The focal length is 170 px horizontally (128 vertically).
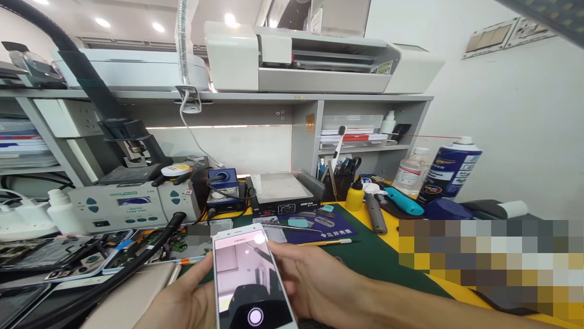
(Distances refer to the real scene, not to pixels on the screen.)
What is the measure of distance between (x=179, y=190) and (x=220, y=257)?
0.601ft

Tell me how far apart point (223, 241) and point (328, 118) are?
399 millimetres

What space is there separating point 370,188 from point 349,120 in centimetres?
24.9

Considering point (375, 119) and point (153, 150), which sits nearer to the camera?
point (153, 150)

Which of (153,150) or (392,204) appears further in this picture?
(392,204)

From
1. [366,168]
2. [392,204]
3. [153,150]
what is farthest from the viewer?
[366,168]

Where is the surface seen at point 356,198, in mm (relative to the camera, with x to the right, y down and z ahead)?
(151, 105, 410)

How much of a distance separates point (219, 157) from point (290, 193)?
1.001ft

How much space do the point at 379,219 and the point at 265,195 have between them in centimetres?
24.6

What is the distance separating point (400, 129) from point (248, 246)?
581 mm

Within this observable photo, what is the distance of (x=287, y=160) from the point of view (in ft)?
2.04

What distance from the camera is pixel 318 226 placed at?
0.35 m

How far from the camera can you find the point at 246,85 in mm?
313

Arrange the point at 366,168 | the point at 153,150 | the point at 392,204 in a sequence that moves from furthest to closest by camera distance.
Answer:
the point at 366,168
the point at 392,204
the point at 153,150

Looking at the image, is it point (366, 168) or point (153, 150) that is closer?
point (153, 150)

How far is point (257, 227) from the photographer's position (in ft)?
0.75

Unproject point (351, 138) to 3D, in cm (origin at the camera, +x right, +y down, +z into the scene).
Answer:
(15.1, -9.0, 44.3)

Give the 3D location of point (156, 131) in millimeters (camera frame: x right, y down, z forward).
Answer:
(-406, -131, 452)

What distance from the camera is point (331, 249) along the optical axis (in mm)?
295

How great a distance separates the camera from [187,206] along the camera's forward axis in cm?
30.7

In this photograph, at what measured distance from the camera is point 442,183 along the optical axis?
0.42 meters

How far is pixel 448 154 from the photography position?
1.308ft

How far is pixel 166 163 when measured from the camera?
13.29 inches
